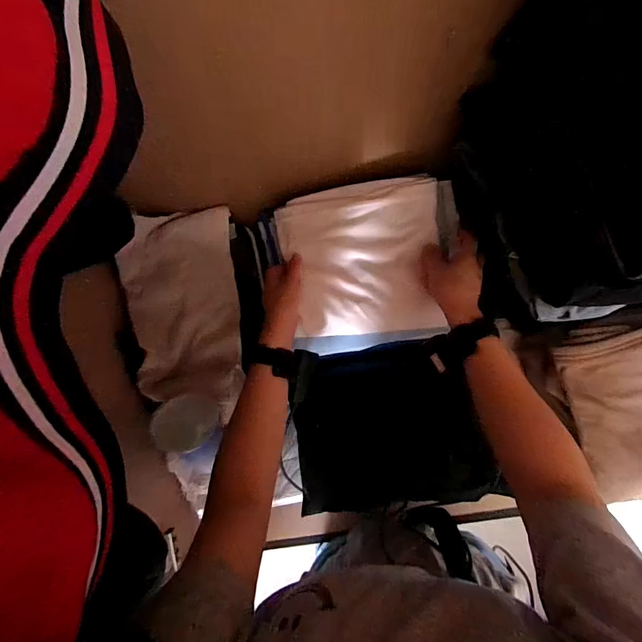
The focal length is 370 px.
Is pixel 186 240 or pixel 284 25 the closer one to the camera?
pixel 284 25

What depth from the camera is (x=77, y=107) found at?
16.3 cm

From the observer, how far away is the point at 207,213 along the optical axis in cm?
58.6

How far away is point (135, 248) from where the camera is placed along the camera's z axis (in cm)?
56.6

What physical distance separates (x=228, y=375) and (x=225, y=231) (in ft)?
0.744

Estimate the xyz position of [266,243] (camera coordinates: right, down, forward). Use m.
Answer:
(-0.092, -0.130, 0.630)

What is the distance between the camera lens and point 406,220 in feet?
1.669

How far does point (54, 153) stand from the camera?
0.541 ft

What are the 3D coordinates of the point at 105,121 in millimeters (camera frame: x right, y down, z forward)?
(-102, -95, 178)

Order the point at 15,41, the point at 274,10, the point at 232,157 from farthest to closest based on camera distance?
the point at 232,157 > the point at 274,10 > the point at 15,41

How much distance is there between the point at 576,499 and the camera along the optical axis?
1.103 ft

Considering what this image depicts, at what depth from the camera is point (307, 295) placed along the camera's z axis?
0.533 m

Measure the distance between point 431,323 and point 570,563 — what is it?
304 millimetres

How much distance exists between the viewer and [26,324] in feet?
0.657

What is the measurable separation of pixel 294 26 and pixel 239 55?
0.078 m

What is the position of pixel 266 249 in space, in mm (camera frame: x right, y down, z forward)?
(-93, -121, 631)

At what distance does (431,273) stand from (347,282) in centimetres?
11.6

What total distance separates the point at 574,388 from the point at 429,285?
206 millimetres

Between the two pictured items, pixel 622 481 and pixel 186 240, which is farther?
pixel 186 240

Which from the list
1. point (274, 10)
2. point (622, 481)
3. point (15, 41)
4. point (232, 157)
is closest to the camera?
point (15, 41)

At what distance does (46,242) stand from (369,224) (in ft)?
1.295

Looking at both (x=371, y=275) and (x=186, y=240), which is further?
(x=186, y=240)

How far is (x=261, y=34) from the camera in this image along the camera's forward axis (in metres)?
0.464
